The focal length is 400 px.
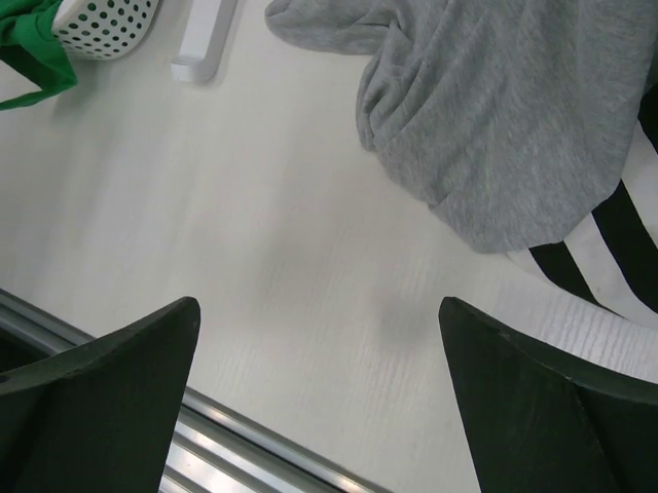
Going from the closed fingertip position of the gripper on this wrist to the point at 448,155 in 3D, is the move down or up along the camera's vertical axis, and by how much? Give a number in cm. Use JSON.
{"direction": "up", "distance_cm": 7.9}

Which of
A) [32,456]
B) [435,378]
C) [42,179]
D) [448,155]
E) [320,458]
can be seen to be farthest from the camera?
[42,179]

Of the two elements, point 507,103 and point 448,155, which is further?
point 448,155

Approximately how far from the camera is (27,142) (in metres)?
0.45

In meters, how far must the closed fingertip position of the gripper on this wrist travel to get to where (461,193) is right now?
0.15

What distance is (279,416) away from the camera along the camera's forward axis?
1.012 feet

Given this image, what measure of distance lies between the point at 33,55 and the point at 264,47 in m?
0.20

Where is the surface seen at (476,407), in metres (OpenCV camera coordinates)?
(0.042, 0.045, 0.115)

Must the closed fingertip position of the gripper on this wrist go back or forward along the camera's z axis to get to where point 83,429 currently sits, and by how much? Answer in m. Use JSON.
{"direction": "back", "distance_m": 0.071}

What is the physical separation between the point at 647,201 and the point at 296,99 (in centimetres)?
25.0

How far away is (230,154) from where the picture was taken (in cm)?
34.8

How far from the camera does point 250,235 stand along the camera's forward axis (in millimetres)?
333

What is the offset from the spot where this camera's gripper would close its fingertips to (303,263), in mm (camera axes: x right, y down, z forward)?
(-16, -10, 165)

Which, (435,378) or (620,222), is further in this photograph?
(435,378)

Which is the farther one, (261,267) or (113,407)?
(261,267)

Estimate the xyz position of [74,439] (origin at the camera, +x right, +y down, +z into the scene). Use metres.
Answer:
(-0.048, 0.036, 0.075)

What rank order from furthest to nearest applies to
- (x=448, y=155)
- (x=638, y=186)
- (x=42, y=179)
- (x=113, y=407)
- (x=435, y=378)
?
(x=42, y=179) > (x=435, y=378) > (x=448, y=155) > (x=638, y=186) > (x=113, y=407)

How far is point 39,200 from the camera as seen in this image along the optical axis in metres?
0.43

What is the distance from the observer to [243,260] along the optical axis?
1.093 feet

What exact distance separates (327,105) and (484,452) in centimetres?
27.6

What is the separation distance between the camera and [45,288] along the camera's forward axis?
412 mm

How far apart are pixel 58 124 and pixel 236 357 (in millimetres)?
329

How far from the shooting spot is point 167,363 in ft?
0.39

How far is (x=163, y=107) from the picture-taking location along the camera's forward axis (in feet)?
1.25

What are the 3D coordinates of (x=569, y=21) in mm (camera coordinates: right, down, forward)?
(112, -107, 186)

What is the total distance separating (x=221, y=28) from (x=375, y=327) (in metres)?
0.29

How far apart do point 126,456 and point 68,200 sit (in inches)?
15.76
